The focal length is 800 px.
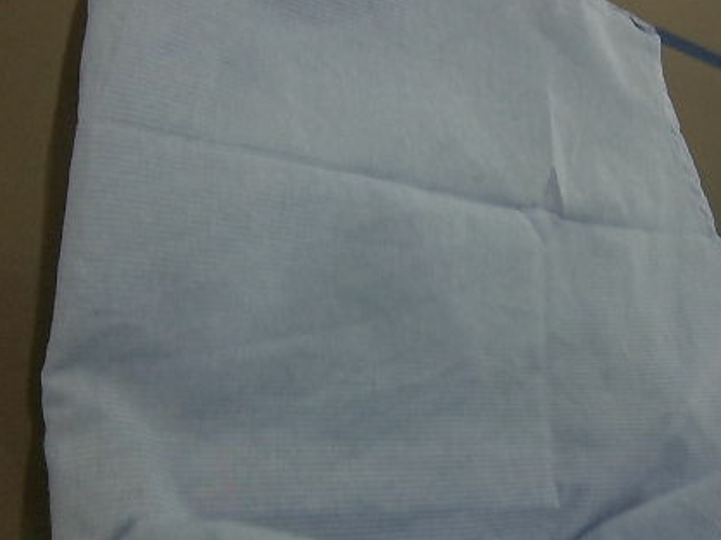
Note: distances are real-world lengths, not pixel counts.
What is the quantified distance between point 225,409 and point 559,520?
170 millimetres

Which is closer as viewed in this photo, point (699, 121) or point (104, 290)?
point (104, 290)

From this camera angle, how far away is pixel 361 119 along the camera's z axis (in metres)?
0.363

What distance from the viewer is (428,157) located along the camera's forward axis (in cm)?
37.5

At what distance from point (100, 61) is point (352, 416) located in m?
0.173

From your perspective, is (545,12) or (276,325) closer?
(276,325)

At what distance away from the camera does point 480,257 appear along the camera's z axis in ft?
1.237

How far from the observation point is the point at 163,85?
326mm

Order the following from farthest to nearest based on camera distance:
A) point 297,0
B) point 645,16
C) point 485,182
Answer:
1. point 645,16
2. point 485,182
3. point 297,0

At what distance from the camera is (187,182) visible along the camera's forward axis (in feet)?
1.054

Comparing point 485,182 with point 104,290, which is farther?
point 485,182

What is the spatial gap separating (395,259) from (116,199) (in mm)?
118

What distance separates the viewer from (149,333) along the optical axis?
30.8 centimetres

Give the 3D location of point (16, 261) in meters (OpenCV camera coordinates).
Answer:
(-0.124, -0.003, 0.303)

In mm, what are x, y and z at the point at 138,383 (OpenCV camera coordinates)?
(-81, 42, 306)

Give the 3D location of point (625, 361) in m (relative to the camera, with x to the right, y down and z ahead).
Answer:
(0.139, 0.048, 0.412)

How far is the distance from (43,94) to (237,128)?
0.238 feet

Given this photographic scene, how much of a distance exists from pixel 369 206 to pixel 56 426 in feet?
0.491

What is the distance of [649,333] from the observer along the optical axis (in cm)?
42.6

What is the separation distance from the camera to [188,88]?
33.0 centimetres

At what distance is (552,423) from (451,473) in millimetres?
65

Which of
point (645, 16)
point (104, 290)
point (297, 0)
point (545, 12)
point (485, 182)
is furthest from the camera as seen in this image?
point (645, 16)

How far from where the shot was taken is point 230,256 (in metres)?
0.324
